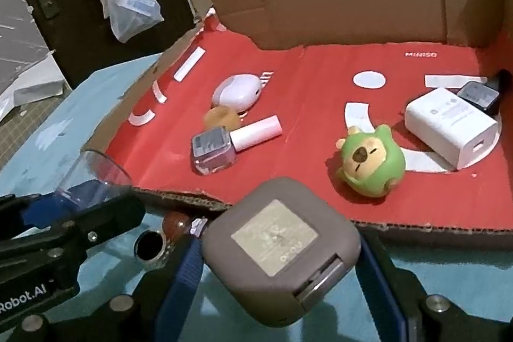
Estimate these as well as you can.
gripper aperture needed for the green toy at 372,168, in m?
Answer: 0.039 meters.
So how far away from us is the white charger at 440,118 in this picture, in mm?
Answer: 207 millimeters.
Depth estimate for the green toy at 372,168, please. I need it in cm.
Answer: 18.7 centimeters.
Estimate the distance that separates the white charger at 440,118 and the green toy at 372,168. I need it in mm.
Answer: 70 millimeters.
